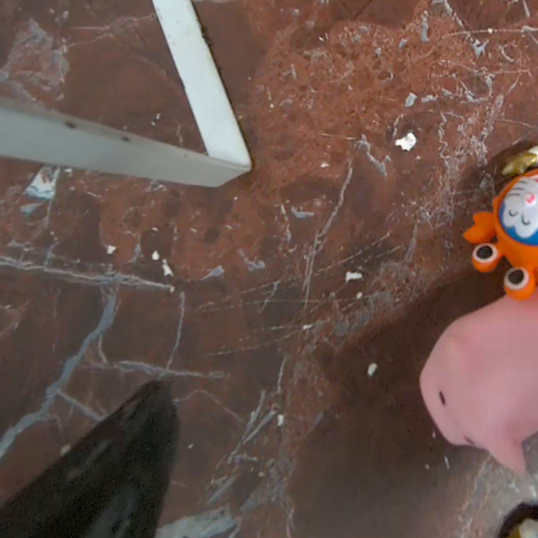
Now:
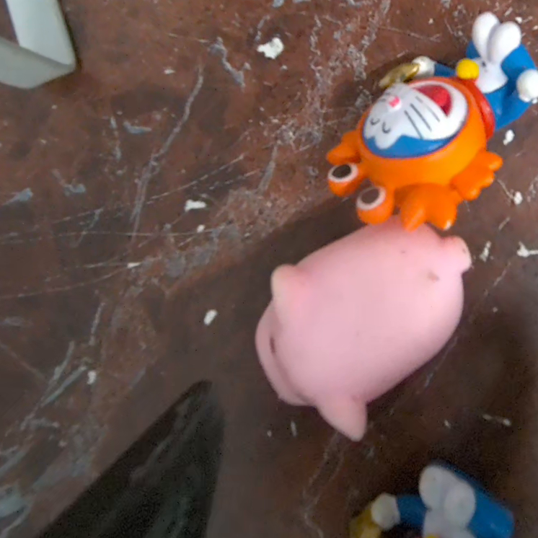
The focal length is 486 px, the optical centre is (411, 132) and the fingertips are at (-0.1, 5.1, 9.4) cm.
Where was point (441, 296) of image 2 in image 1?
out of view
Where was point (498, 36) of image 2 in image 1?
out of view
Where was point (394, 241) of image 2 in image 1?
[536, 313]
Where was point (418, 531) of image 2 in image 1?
out of view
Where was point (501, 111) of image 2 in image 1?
out of view
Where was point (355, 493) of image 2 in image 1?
[502, 518]
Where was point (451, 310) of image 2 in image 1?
out of view
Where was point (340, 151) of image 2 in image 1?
[475, 231]
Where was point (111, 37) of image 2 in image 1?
[276, 139]
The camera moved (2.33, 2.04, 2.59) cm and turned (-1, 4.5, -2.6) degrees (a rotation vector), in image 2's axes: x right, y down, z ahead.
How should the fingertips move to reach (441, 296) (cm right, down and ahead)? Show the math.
In image 1: out of view, so can't triangulate
Estimated depth ≈ 9.7 cm
Right of the camera ≈ 0.6 cm
Down from the camera ≈ 3.1 cm
From the fingertips = (right, down, depth) - fingertips = (0.6, 3.1, 9.7) - (-0.1, 5.1, 9.4) = (0.7, -2.0, 0.3) cm
Is that point where the fingertips would close? maybe
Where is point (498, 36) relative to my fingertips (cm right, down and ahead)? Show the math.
In image 1: out of view, so can't triangulate
Estimated depth ≈ 10.7 cm
Right of the camera = (x - centre x) × depth / focal length = (498 - 411) × 10.7 / 486 = 1.9 cm
Down from the camera = (y - centre y) × depth / focal length = (36 - 132) × 10.7 / 486 = -2.1 cm
From the fingertips = (right, down, depth) - fingertips = (1.9, -2.1, 10.7) - (-0.1, 5.1, 9.4) = (2.0, -7.2, 1.3) cm
Is that point where the fingertips would close? no
